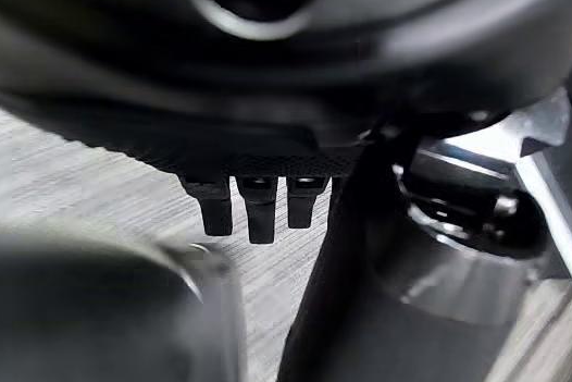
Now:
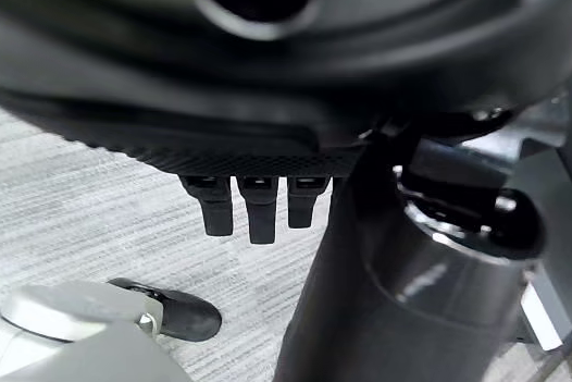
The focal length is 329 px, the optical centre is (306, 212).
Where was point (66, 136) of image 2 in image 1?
on the gripper
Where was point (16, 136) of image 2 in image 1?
hidden
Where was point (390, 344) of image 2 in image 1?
on the gripper
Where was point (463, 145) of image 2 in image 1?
moved
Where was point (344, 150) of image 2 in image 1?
on the gripper
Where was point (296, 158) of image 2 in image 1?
on the gripper
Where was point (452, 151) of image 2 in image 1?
moved
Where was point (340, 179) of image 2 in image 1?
on the gripper
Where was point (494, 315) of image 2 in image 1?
on the gripper
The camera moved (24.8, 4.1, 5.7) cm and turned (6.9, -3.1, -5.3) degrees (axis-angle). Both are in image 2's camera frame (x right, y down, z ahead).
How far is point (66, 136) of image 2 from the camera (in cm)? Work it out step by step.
Match in image 1: it moves with the camera, so can't triangulate
Estimated depth ≈ 6.5 cm
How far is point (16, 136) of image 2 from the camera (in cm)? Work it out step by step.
Match in image 1: hidden, so can't triangulate
Estimated depth ≈ 49.0 cm
